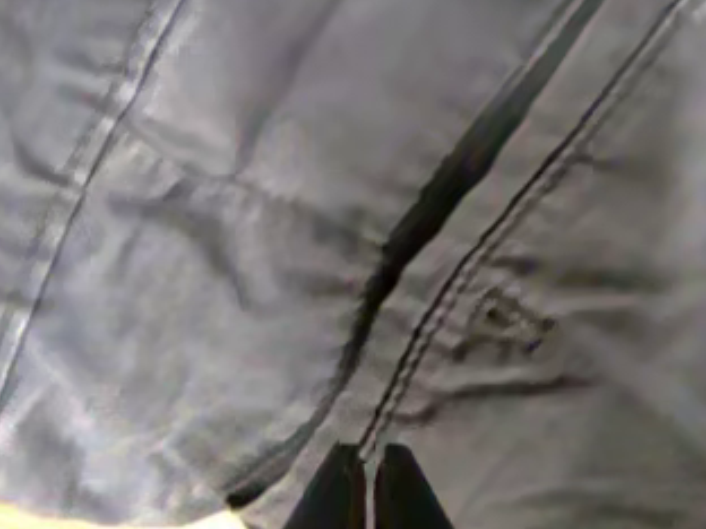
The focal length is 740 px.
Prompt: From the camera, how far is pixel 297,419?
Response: 16.0 centimetres.

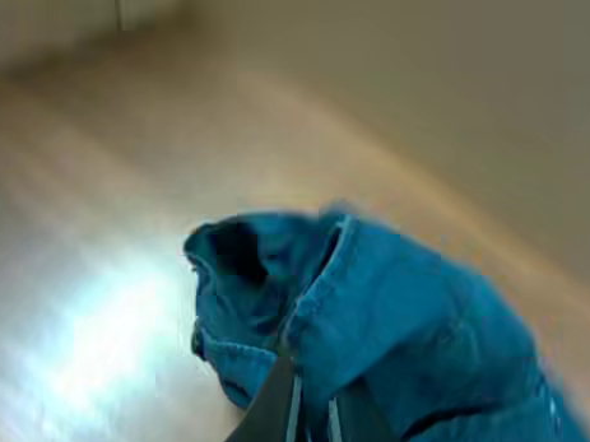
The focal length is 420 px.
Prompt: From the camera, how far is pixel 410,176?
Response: 57.3 centimetres.

